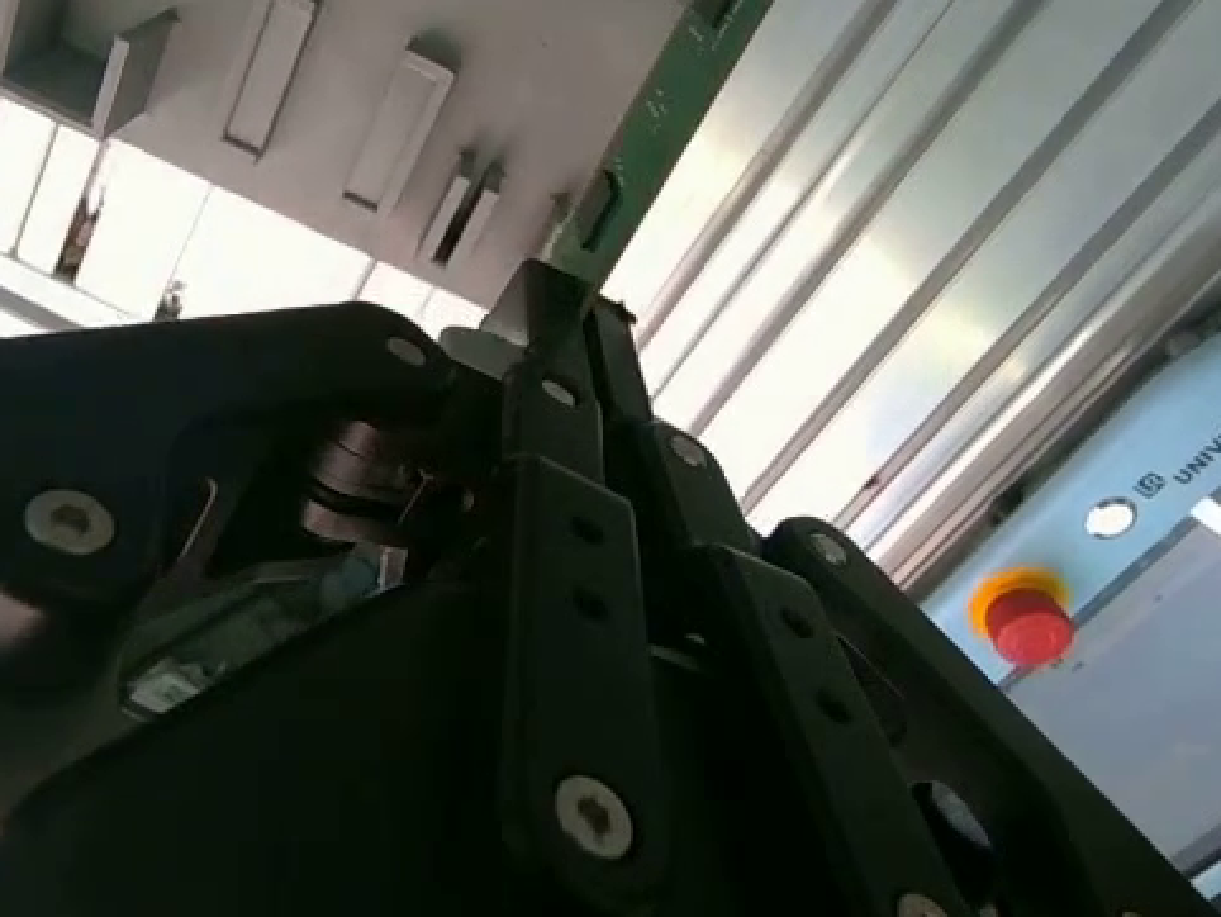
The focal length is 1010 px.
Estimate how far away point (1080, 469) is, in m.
0.36
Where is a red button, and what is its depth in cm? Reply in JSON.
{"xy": [1034, 634], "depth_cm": 37.2}
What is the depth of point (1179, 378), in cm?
34.3
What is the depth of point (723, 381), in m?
0.39
